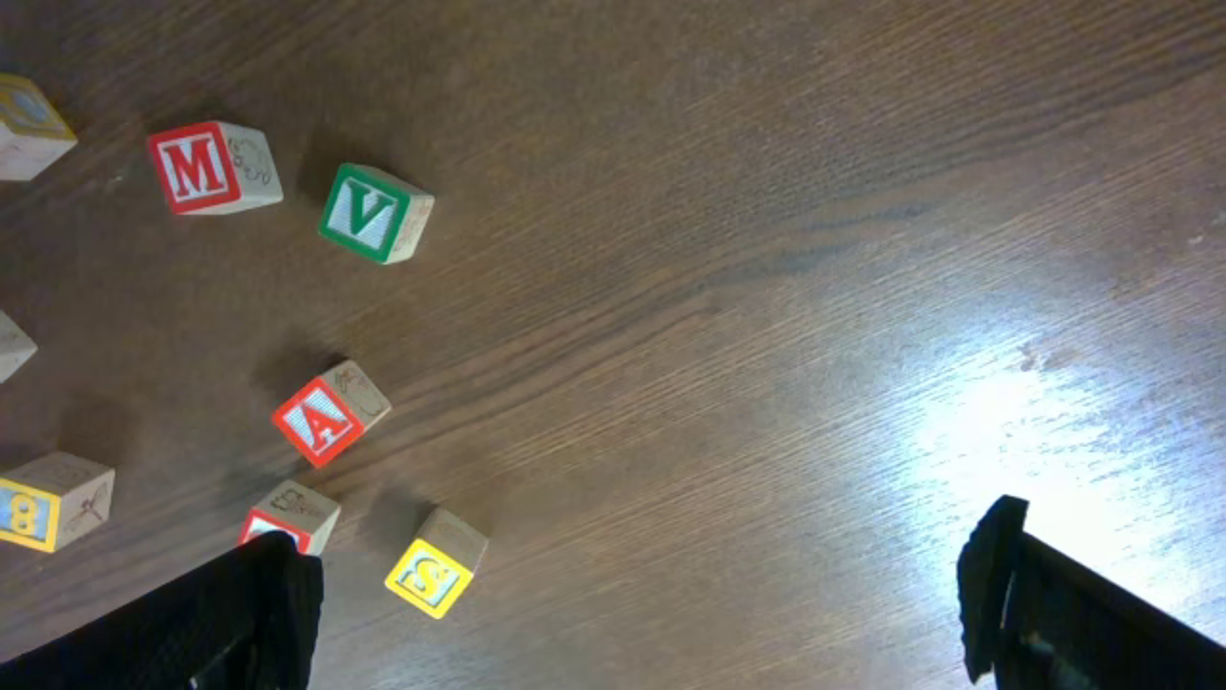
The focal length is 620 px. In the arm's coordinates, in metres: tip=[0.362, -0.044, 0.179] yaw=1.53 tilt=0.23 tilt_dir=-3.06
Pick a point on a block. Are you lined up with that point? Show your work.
Block: pixel (376, 211)
Going straight down, the gripper lands at: (621, 336)
Offset right in the picture ≈ -0.094 m
Offset up in the picture ≈ 0.053 m
Picture right, in the arm's axes = (cos(yaw), sin(yaw)) = (cos(1.53), sin(1.53)) = (0.041, 0.999)
Picture up, in the arm's axes = (-sin(yaw), cos(yaw)) = (-0.999, 0.041)
Move = offset right × picture right + offset up × picture up = -0.094 × (0.041, 0.999) + 0.053 × (-0.999, 0.041) = (-0.057, -0.092) m
Goal = tip + move = (0.362, -0.044) + (-0.057, -0.092) = (0.305, -0.136) m
Length of the move = √((-0.057)² + (-0.092)²) = 0.108 m
Lined up (within 0.02 m)? 0.108 ≥ 0.02, so no
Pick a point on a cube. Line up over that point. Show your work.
Cube: pixel (58, 489)
Going straight down, the gripper lands at: (621, 336)
Offset right in the picture ≈ -0.250 m
Offset up in the picture ≈ -0.069 m
Picture right, in the arm's axes = (cos(yaw), sin(yaw)) = (cos(1.53), sin(1.53)) = (0.041, 0.999)
Picture up, in the arm's axes = (-sin(yaw), cos(yaw)) = (-0.999, 0.041)
Move = offset right × picture right + offset up × picture up = -0.250 × (0.041, 0.999) + (-0.069) × (-0.999, 0.041) = (0.059, -0.253) m
Goal = tip + move = (0.362, -0.044) + (0.059, -0.253) = (0.421, -0.297) m
Length of the move = √(0.059² + (-0.253)²) = 0.260 m
Lined up before the move (within 0.02 m)? 0.260 ≥ 0.02, so no
